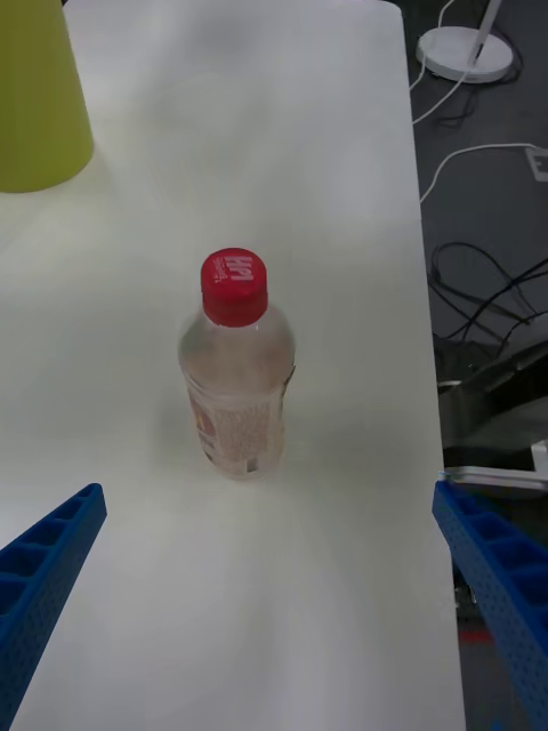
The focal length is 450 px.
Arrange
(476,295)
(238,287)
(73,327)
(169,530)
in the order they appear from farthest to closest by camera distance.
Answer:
(476,295) > (73,327) > (169,530) > (238,287)

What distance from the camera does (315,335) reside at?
1.457 ft

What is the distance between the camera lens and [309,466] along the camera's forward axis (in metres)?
0.376

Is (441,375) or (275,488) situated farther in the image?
(441,375)

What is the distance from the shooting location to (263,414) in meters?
0.268

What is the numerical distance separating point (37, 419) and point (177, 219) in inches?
10.64

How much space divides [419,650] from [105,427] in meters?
0.297

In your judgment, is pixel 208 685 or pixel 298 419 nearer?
pixel 208 685

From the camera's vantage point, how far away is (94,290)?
462mm

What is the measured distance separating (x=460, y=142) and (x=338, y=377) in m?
1.929

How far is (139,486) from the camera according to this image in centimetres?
36.2

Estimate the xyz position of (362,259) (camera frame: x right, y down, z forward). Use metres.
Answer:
(0.100, -0.120, 0.498)

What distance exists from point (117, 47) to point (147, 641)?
32.93 inches

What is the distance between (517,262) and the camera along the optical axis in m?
1.558

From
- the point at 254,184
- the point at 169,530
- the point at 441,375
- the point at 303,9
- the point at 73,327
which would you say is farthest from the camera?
the point at 441,375

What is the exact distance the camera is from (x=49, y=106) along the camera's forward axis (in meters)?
0.479

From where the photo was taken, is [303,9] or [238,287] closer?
[238,287]

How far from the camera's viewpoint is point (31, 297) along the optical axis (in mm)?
456

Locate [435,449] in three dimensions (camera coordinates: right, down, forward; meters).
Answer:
(0.142, 0.071, 0.389)

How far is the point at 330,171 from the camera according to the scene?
574 millimetres

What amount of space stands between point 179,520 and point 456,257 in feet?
4.890

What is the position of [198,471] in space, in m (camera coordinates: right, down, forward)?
(-0.061, 0.085, 0.371)

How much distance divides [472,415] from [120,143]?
68.9 cm
